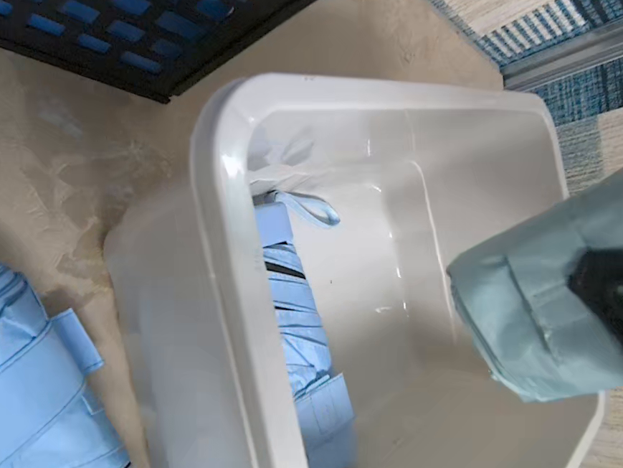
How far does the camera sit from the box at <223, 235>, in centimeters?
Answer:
13.3 cm
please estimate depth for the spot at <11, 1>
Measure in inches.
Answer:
8.0 in
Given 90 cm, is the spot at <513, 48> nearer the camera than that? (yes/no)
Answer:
yes
